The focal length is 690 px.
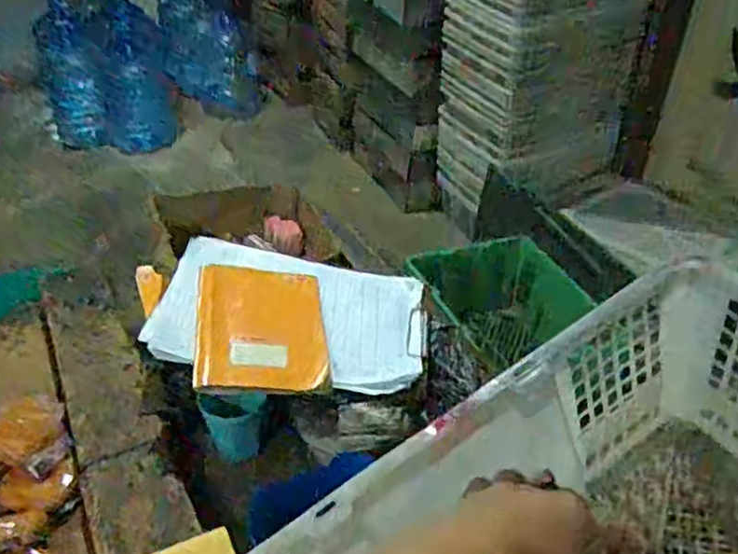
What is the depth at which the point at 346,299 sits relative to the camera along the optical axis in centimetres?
94.0

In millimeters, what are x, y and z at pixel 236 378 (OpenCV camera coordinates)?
(-149, 114, 772)

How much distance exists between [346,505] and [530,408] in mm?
140

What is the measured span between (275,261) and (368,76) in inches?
55.15

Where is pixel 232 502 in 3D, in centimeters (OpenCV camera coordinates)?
(-15.6, 25.8, 78.7)

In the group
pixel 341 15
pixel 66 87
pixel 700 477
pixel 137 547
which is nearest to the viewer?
pixel 700 477

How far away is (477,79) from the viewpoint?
2.039 m

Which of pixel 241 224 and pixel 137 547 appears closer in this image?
pixel 137 547

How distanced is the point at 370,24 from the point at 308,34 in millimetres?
199

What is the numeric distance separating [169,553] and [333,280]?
1.393 feet

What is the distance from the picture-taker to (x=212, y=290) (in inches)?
34.07

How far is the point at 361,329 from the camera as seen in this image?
89.4cm

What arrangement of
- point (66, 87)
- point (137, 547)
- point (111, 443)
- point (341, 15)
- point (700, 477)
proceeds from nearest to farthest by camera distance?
point (700, 477), point (137, 547), point (111, 443), point (66, 87), point (341, 15)

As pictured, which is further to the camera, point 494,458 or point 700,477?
point 700,477

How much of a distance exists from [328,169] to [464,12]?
0.651 m

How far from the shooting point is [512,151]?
6.726ft

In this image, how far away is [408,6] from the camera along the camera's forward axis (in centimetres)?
211.8

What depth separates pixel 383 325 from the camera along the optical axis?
2.986ft

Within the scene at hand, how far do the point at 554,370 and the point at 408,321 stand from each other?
0.457m

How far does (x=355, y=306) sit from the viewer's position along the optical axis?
93.0 centimetres

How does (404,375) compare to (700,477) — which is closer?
(700,477)

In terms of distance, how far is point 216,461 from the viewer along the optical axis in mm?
795

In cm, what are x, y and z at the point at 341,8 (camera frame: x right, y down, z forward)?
(-8.5, -82.2, 211.6)
